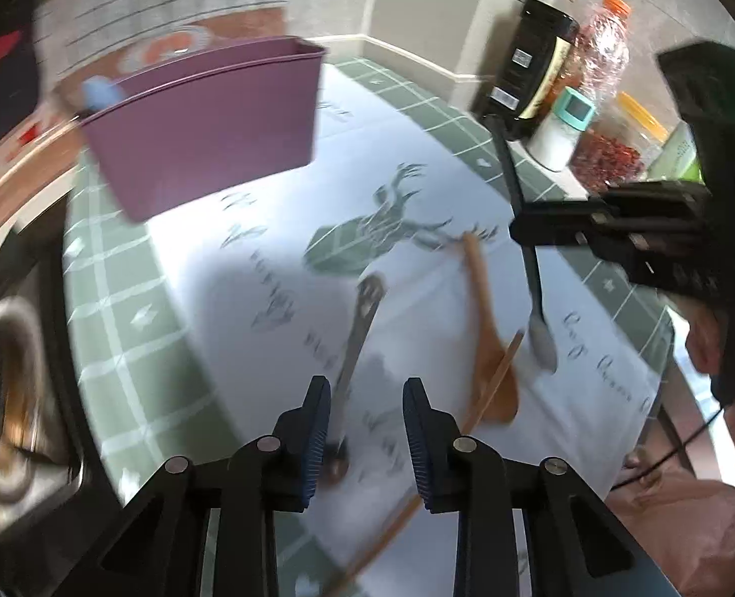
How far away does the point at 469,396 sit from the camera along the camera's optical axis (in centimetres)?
17.8

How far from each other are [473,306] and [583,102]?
1.010 ft

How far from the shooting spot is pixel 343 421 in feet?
0.52

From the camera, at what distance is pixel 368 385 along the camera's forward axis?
172mm

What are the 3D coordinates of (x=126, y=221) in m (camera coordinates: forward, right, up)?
(0.197, -0.203, 0.066)

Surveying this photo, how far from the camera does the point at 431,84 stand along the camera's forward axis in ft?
1.14

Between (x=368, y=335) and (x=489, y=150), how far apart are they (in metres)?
0.28

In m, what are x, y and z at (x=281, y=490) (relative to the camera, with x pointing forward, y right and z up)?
(0.063, -0.021, -0.047)

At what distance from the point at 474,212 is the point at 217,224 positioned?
0.22 metres

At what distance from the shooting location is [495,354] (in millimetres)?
190

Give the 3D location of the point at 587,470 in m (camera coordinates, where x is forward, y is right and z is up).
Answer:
(0.156, 0.160, -0.123)

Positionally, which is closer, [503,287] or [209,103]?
[209,103]

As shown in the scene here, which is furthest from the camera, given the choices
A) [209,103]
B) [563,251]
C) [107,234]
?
[563,251]

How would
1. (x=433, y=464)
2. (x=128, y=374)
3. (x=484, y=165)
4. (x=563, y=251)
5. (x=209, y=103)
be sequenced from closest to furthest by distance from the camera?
(x=433, y=464) → (x=128, y=374) → (x=209, y=103) → (x=563, y=251) → (x=484, y=165)

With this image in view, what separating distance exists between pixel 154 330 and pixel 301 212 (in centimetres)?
13.9

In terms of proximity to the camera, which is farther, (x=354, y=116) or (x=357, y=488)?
(x=354, y=116)

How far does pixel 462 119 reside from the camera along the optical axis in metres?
0.33

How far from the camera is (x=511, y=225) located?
5.80 inches

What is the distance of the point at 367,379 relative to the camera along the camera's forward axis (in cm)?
17.4

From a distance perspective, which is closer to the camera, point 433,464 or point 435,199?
point 433,464

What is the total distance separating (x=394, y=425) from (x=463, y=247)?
0.484ft

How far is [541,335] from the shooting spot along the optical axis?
19.0 centimetres

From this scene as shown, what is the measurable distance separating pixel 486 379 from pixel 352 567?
0.14 meters
